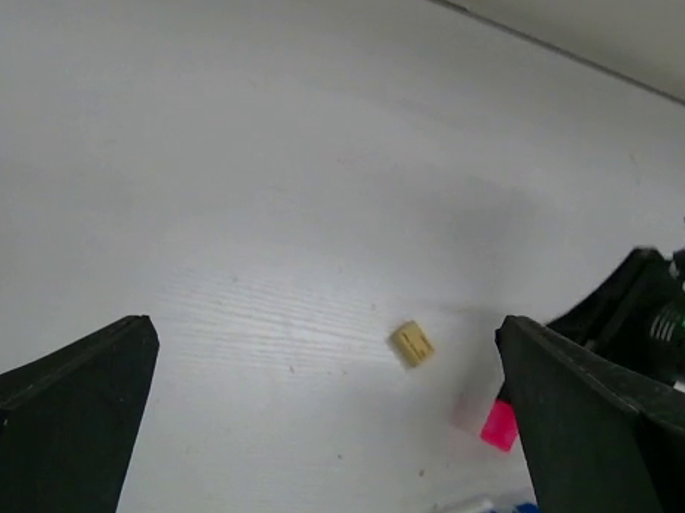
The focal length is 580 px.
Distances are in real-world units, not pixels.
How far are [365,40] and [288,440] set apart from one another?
0.39m

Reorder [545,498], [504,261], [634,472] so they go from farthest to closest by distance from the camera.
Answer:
1. [504,261]
2. [545,498]
3. [634,472]

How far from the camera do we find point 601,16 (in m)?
0.68

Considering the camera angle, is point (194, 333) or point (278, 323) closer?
point (194, 333)

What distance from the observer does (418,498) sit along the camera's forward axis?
43.7 cm

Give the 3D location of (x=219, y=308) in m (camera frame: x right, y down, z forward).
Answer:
(-0.090, 0.038, 0.422)

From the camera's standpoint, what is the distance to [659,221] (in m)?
0.67

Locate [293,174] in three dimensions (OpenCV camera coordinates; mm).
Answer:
(-41, -68, 486)

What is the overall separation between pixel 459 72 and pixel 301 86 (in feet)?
0.63

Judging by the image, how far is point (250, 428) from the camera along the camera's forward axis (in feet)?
1.32

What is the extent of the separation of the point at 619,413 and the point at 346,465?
365mm

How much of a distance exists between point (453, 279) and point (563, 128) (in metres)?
0.26

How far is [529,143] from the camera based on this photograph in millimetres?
622

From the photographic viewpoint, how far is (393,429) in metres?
0.45

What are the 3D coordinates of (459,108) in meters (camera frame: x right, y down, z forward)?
(0.121, -0.153, 0.596)

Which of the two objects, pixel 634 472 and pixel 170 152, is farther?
pixel 170 152

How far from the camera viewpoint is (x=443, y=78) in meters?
0.60

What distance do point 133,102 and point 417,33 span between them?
30.9cm

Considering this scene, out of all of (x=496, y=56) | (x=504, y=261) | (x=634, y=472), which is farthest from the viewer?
(x=496, y=56)

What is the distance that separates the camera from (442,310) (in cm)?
50.3

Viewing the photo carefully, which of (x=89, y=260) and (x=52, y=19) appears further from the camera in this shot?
(x=52, y=19)

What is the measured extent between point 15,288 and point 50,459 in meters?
0.32

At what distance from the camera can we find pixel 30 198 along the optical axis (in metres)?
0.39
